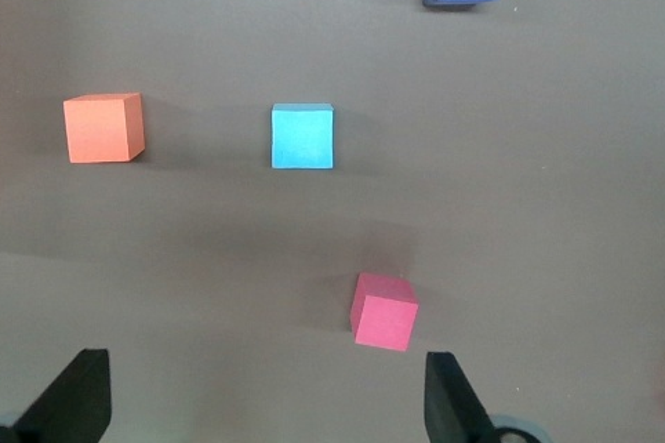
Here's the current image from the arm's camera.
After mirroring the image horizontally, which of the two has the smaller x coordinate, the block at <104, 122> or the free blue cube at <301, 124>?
The free blue cube.

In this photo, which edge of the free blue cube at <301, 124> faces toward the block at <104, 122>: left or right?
Left.

